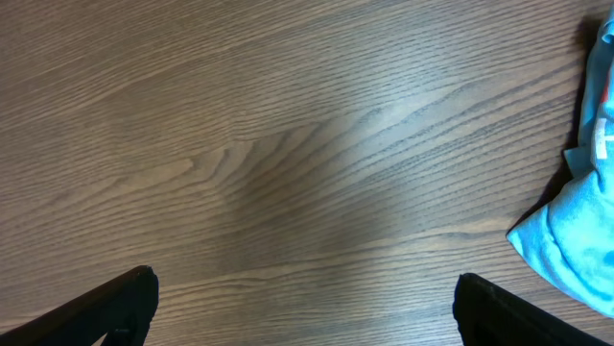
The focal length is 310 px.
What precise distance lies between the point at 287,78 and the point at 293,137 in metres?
0.055

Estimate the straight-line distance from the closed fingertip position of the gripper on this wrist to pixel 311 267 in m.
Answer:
0.213

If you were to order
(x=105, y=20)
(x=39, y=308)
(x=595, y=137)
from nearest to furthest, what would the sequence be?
(x=595, y=137), (x=105, y=20), (x=39, y=308)

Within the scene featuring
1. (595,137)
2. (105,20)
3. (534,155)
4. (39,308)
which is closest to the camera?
(595,137)

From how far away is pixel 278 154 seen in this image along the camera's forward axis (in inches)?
11.61

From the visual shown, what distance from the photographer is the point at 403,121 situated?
0.276 m

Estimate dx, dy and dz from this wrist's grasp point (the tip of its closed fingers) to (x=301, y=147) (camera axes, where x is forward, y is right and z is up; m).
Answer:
(0.196, -0.005, 0.058)

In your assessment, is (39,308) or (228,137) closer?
(228,137)

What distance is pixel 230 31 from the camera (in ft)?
0.951

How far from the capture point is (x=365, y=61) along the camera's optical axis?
10.86 inches

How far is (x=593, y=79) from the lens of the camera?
9.69 inches

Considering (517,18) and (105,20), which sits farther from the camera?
(105,20)

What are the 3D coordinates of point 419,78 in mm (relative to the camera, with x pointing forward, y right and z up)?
(271, 97, 83)

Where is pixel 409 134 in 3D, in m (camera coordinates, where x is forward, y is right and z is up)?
(0.276, 0.090, 0.035)

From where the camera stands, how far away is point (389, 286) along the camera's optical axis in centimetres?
29.2

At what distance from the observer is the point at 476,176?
0.272 m

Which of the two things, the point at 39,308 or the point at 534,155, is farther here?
the point at 39,308

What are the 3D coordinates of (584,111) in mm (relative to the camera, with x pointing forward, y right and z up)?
(251, 225, 51)

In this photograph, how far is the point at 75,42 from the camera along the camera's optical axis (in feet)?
1.028

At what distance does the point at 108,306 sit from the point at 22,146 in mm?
374

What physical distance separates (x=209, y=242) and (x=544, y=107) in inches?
12.88

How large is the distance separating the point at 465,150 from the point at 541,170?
0.213ft

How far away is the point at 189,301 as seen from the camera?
32.3 centimetres

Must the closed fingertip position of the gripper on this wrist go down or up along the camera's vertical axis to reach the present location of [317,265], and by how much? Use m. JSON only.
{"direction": "down", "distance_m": 0.054}

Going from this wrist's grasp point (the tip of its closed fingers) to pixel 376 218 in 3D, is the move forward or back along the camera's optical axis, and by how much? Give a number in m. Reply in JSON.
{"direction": "forward", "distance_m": 0.192}

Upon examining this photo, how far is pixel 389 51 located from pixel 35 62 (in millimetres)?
360

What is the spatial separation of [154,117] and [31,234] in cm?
20.0
